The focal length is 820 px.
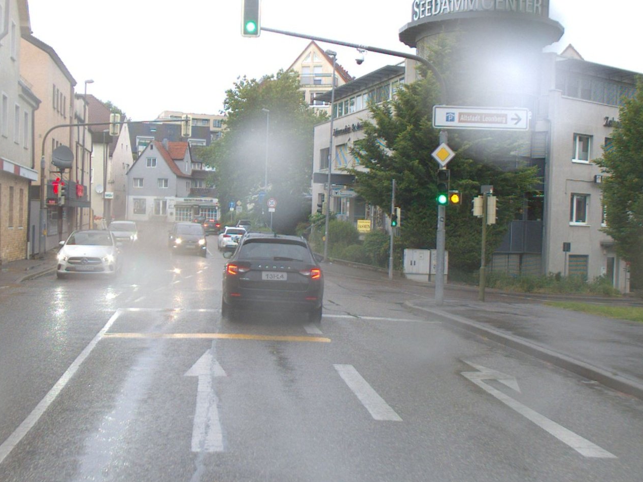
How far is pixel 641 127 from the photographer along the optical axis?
2547 cm

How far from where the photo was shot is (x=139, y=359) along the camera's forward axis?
381 inches

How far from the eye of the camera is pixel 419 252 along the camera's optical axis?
38.9m

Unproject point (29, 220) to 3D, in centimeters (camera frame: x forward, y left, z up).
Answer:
(3375, 1224, 80)

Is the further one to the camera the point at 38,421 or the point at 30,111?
the point at 30,111

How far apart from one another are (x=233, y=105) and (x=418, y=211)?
34.0 metres

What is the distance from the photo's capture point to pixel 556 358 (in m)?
11.0

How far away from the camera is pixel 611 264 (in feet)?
155

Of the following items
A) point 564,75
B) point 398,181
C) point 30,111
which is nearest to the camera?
point 30,111

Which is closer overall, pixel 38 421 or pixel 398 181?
pixel 38 421

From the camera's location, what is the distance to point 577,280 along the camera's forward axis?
43.9 meters

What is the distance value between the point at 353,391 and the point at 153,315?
23.6 feet

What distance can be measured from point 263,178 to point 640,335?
2296 inches

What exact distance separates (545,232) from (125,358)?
38.6m

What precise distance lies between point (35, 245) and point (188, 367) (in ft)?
97.5

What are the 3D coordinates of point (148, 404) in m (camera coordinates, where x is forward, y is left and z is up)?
(7.21, 1.53, -1.38)

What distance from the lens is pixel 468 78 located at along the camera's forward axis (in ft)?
124

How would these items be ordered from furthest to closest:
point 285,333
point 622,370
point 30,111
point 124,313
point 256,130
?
point 256,130 > point 30,111 > point 124,313 > point 285,333 > point 622,370

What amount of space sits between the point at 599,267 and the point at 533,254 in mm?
4309

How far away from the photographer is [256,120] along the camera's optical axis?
226 ft

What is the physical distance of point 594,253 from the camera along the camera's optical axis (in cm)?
4647

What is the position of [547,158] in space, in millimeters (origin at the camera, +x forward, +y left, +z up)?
(45346, -12286, 4293)

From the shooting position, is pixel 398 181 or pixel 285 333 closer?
pixel 285 333
